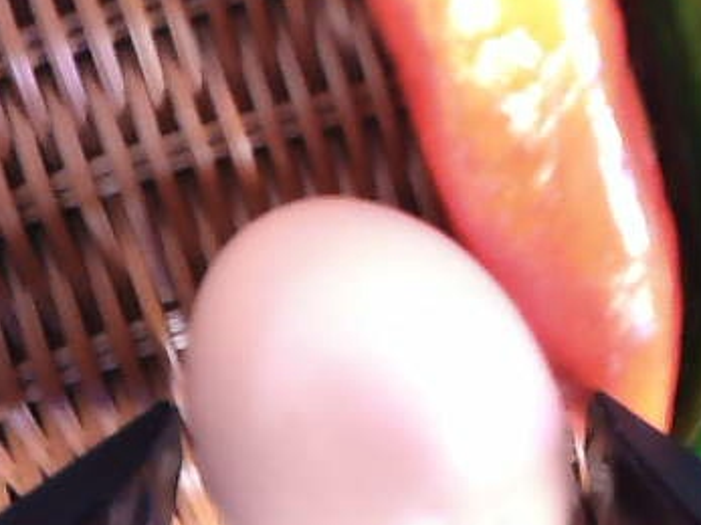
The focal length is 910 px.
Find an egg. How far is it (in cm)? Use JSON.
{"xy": [374, 402], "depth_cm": 10.2}
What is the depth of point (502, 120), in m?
0.11
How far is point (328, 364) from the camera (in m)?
0.10
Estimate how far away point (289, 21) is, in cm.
12.9
